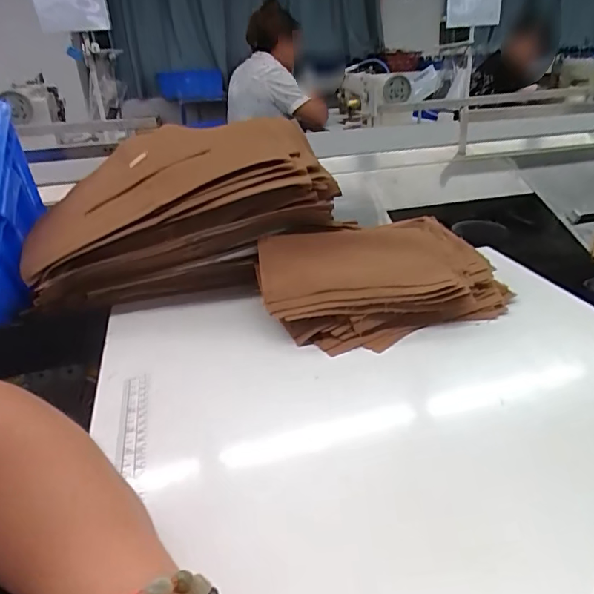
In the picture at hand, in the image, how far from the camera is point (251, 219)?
22.15 inches

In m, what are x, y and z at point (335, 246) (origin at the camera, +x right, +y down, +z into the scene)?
(0.045, -0.059, 0.567)

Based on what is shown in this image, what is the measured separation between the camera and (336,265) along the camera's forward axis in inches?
21.19

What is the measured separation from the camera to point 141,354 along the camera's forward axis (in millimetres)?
519

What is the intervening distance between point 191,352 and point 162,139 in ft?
1.421

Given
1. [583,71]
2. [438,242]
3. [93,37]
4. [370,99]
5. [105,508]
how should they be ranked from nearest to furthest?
[105,508] < [438,242] < [93,37] < [370,99] < [583,71]

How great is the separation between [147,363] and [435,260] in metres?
0.335

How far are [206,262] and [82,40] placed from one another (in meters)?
1.355

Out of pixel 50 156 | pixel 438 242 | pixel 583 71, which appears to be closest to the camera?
pixel 438 242

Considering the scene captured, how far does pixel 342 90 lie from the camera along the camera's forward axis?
2121 mm

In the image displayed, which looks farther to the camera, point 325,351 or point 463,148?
point 463,148

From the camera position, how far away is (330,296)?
1.673 feet

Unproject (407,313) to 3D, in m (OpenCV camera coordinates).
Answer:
(0.117, 0.017, 0.512)

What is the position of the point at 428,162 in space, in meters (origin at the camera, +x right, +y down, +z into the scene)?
(0.286, -0.293, 1.049)

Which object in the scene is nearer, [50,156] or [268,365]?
[268,365]

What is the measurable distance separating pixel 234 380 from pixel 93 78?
1470mm

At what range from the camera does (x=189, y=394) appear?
505mm

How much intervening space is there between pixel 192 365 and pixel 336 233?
8.92 inches

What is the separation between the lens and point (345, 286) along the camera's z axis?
0.514 m

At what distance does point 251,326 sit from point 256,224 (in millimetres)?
123

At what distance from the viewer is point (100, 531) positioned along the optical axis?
0.833ft

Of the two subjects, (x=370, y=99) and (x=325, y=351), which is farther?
(x=370, y=99)

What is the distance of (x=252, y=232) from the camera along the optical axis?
0.571 m
